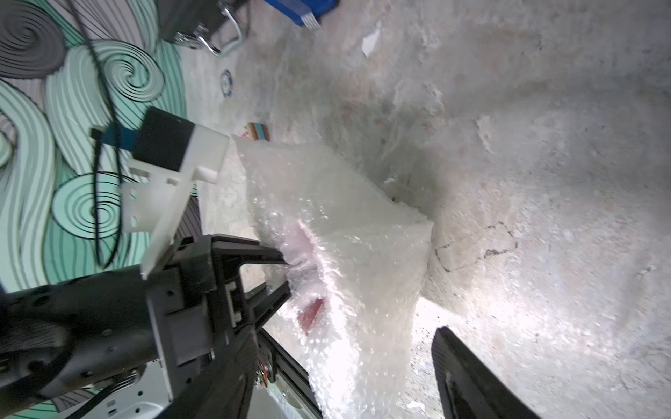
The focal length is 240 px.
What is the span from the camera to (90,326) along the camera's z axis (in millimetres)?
122

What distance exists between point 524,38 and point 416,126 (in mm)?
76

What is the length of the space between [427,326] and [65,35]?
803 millimetres

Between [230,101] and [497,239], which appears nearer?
[497,239]

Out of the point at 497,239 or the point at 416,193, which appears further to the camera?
the point at 416,193

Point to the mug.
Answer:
[310,313]

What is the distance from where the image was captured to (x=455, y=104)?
6.53 inches

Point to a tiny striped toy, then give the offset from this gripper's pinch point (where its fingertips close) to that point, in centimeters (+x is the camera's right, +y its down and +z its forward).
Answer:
[258, 132], offset (-11.6, -14.9, 23.5)

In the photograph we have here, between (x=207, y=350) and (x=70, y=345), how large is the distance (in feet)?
0.212

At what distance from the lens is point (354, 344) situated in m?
0.126

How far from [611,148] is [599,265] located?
0.059 meters

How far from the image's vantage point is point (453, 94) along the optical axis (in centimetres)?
16.6

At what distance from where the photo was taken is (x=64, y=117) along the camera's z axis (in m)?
0.486

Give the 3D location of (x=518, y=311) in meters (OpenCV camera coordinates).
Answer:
(0.118, 0.065, 0.156)

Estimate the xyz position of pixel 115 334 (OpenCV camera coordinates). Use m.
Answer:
(-0.120, 0.063, 0.125)

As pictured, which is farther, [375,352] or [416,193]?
[416,193]

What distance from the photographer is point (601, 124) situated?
12.1 cm

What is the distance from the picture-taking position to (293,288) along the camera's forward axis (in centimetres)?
17.2

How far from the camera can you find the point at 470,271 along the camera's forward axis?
0.566ft
